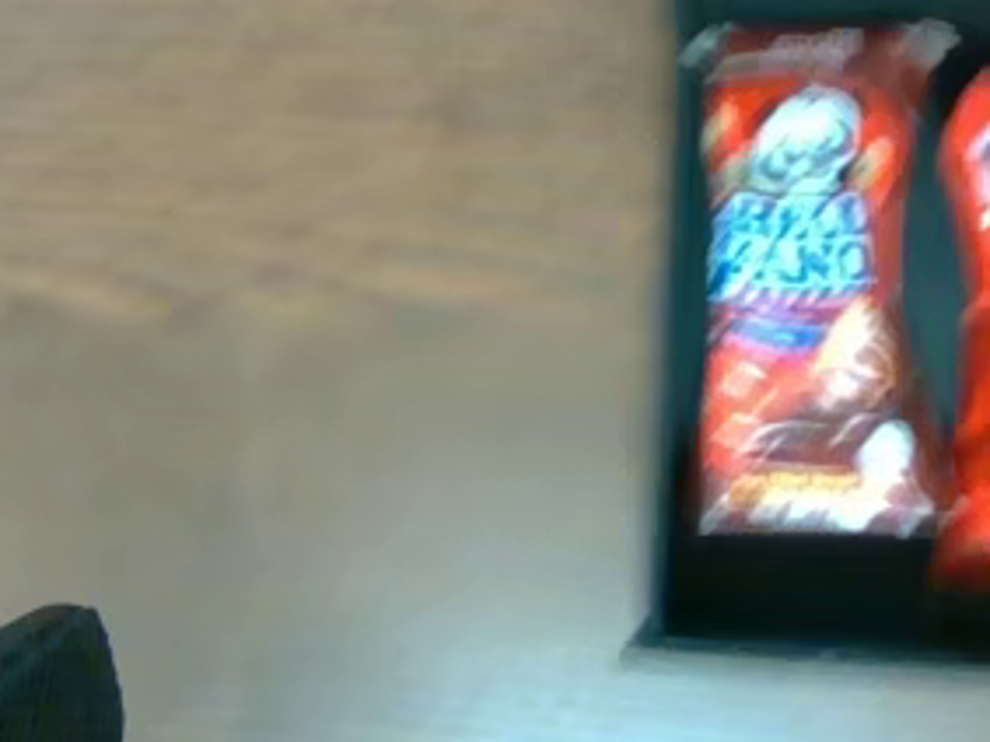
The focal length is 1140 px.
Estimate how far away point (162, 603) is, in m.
0.369
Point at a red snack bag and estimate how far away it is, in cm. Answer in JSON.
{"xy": [816, 446], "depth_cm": 30.7}
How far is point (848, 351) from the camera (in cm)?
30.6
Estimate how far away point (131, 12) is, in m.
0.406
